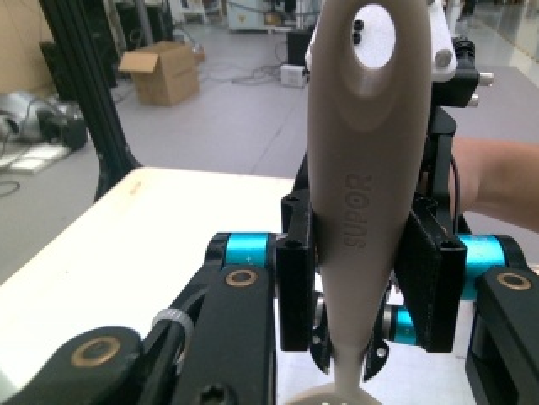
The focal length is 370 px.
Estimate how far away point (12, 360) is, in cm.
36.5
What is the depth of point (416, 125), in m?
0.075
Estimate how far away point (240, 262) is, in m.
0.084
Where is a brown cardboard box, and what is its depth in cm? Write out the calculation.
Position in the image: (160, 64)
Endpoints: (135, 83), (194, 64)
Size in the image = √((194 - 135)² + (83 - 64)²) = 62 px
Actual size ≈ 46.1 cm
Depth = focal length × actual size / size in the image = 370 × 46.1 / 62 = 275.1 cm
